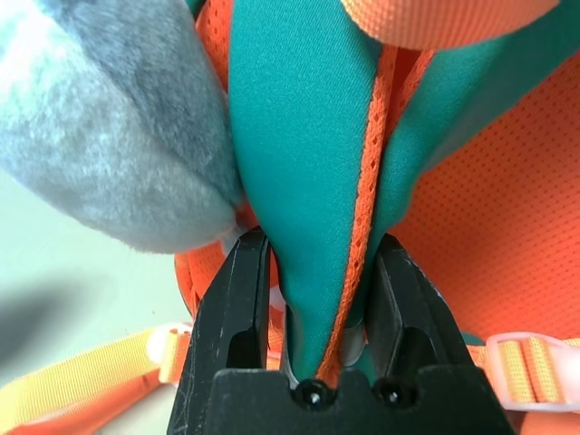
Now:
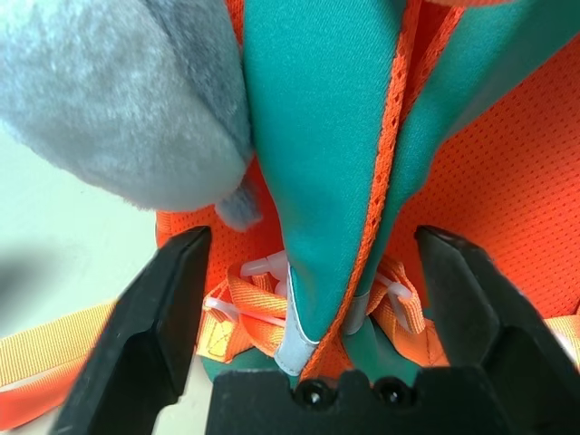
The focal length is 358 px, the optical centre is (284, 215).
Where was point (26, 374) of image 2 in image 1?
[57, 406]
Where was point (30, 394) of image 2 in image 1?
[60, 426]
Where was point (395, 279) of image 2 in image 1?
hidden
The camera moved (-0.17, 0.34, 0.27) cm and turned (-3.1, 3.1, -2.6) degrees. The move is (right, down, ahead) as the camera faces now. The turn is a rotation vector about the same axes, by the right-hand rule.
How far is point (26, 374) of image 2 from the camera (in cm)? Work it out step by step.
Same point in image 1: (57, 406)
Lens distortion: small
Corrected for the turn = (57, 406) rotated by (3.1, -3.1, 2.6) degrees = (27, 377)
Disparity in y = 377 - 374 = 3 px, too small to triangulate
Estimated depth ≈ 18.6 cm
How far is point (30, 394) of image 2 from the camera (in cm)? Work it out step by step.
Same point in image 1: (60, 426)
Lens distortion: small
Corrected for the turn = (60, 426) rotated by (3.1, -3.1, 2.6) degrees = (30, 397)
Disparity in y = 397 - 394 = 3 px, too small to triangulate
Estimated depth ≈ 18.8 cm
